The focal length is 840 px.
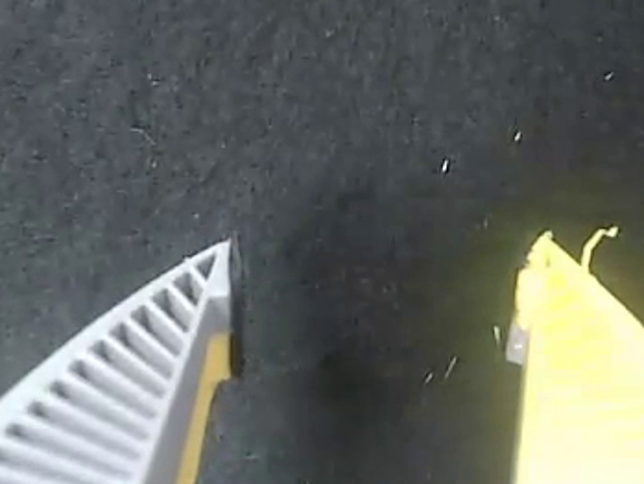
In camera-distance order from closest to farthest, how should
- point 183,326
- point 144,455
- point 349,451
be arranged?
point 144,455
point 183,326
point 349,451

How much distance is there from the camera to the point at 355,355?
14.9 cm

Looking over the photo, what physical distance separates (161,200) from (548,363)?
3.02 inches

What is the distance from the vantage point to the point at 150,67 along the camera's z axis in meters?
0.151

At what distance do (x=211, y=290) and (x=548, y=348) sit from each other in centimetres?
4.4

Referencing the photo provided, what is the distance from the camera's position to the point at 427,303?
149 millimetres

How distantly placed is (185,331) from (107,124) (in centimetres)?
5.4

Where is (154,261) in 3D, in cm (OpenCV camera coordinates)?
(-3.0, 0.3, 14.9)

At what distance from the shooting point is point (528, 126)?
0.152m

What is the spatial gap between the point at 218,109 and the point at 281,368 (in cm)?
4.7

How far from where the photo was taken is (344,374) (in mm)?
149

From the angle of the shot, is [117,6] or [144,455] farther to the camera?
[117,6]

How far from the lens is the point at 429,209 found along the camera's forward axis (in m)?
0.150

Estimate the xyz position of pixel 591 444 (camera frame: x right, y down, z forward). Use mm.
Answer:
(27, 20, 88)

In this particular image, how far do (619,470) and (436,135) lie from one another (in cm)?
7.8

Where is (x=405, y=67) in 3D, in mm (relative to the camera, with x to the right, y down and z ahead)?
(15, -32, 151)

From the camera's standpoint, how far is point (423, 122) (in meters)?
0.151

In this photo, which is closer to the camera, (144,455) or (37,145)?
(144,455)

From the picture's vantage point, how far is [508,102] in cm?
15.2

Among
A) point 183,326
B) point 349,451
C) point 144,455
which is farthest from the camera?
point 349,451

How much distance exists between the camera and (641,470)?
0.276ft

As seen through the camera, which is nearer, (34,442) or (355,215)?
(34,442)
